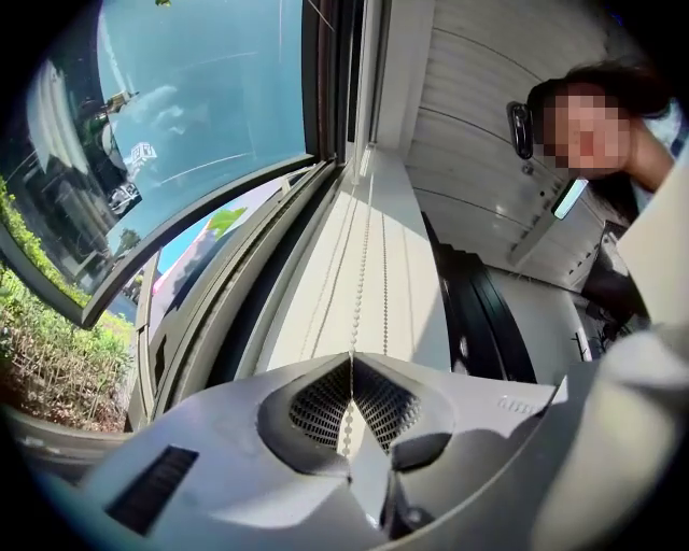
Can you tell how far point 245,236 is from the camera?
It's about 217 mm away.
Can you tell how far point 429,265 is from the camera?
It's about 288 mm away.
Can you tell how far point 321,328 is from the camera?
It's about 207 mm away.
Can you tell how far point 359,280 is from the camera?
It's about 258 mm away.
